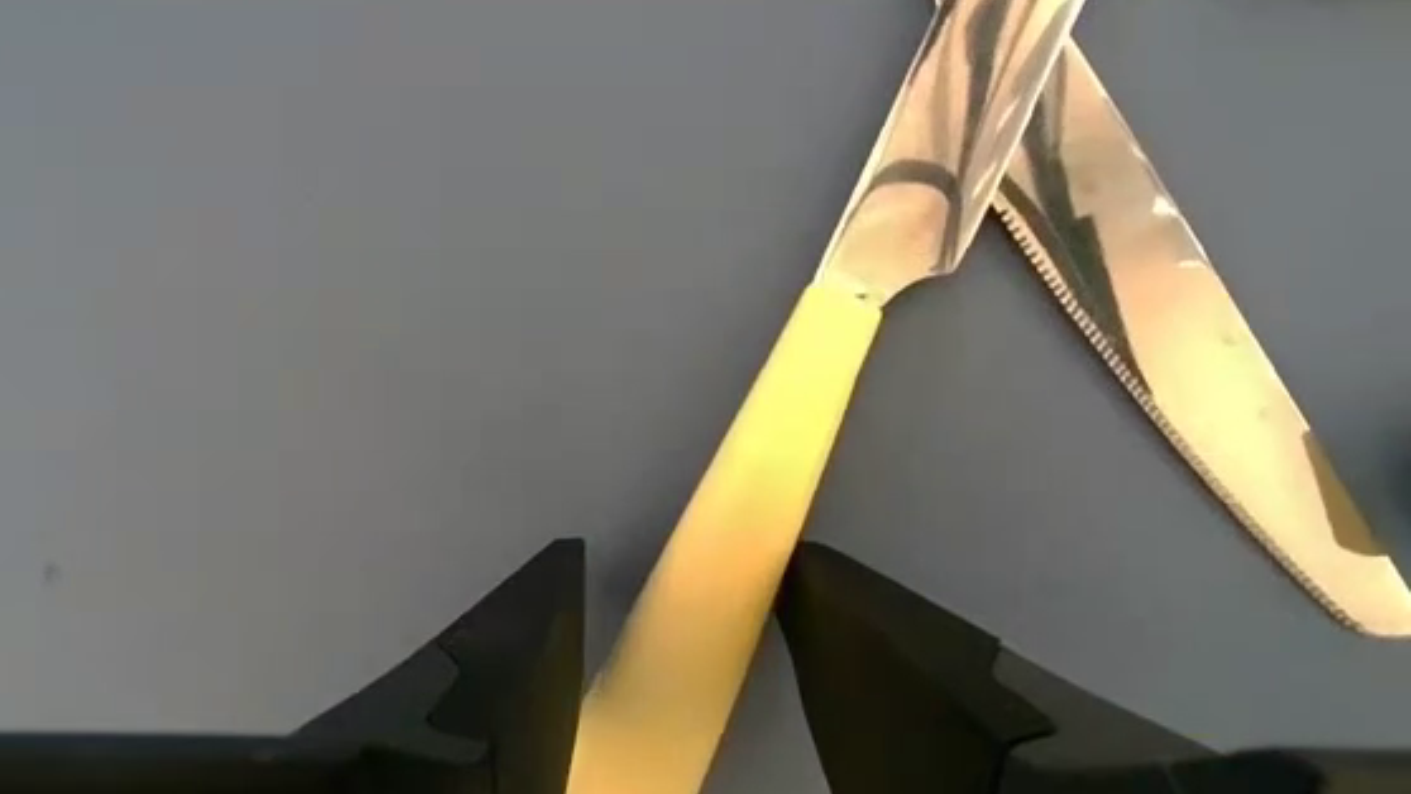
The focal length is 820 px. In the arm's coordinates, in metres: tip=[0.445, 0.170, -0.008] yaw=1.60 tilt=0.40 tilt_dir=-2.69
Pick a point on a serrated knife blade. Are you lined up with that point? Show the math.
Serrated knife blade: at (1209, 395)
Going straight down, the gripper lands at: (684, 571)
Error right in the image ≈ 0.063 m
Error up in the image ≈ 0.022 m
Image right, in the arm's axes = (cos(yaw), sin(yaw)) = (cos(1.60), sin(1.60)) = (-0.029, 1.000)
Image up, in the arm's axes = (-sin(yaw), cos(yaw)) = (-1.000, -0.029)
Move = error right * image right + error up * image up = 0.063 * (-0.029, 1.000) + 0.022 * (-1.000, -0.029) = (-0.024, 0.062) m
Target = tip + move = (0.445, 0.170) + (-0.024, 0.062) = (0.421, 0.232) m
Length of the move = sqrt((-0.024)^2 + 0.062^2) = 0.066 m
Lined up (within 0.02 m)? 0.066 >= 0.02, so no
